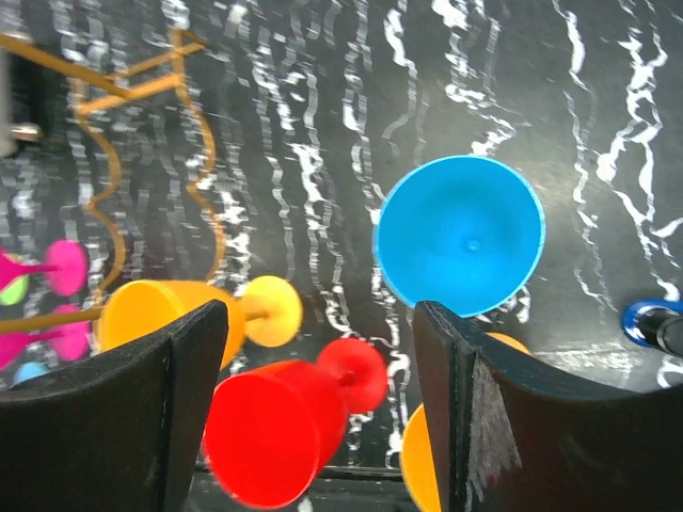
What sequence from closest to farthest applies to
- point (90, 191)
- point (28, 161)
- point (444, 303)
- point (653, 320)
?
1. point (444, 303)
2. point (653, 320)
3. point (90, 191)
4. point (28, 161)

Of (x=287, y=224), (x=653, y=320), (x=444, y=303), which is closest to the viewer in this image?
(x=444, y=303)

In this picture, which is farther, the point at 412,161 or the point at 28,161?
the point at 28,161

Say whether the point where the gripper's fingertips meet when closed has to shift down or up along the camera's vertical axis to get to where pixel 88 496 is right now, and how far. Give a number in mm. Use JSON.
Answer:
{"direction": "down", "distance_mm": 21}

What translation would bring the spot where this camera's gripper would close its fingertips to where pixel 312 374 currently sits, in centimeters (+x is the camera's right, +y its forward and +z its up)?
(-1.3, 13.8, -6.2)

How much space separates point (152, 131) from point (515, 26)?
15.87 inches

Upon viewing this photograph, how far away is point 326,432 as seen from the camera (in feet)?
0.838

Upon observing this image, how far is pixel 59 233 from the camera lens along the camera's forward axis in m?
0.557

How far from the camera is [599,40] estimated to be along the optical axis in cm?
32.8

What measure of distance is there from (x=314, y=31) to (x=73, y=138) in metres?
0.357

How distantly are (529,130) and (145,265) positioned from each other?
1.434 ft

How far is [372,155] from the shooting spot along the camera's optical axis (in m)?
0.397

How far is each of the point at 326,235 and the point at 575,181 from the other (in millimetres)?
223

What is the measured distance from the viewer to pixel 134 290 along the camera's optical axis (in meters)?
0.299

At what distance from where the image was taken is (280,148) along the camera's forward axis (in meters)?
0.433

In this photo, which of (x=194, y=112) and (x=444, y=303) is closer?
(x=444, y=303)

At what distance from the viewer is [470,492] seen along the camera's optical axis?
3.52 inches

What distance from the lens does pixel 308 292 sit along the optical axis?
1.388 ft

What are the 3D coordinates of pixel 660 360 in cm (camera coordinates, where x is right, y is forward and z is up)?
(24.2, 31.6, -7.6)

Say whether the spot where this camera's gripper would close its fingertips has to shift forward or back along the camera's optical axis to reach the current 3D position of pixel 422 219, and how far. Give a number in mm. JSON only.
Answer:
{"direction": "forward", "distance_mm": 122}

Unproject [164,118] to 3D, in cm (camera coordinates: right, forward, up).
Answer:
(-20.8, 48.9, 16.5)

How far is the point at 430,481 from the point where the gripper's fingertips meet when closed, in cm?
16.3

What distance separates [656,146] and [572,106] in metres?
0.068

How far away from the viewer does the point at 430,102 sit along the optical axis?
0.377 m

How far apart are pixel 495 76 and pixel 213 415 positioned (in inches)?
13.65

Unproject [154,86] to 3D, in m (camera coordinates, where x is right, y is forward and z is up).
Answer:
(-0.199, 0.441, 0.183)

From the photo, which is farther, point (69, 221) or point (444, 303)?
point (69, 221)
